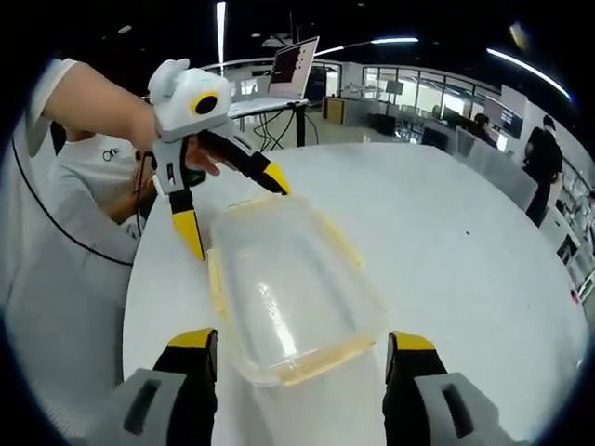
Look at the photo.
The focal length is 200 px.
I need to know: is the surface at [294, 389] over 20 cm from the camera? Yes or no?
No
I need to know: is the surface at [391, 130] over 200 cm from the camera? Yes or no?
Yes
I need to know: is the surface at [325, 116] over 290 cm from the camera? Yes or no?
Yes
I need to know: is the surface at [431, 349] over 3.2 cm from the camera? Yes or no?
Yes
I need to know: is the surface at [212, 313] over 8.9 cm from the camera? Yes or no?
Yes
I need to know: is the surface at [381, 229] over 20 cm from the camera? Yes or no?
Yes
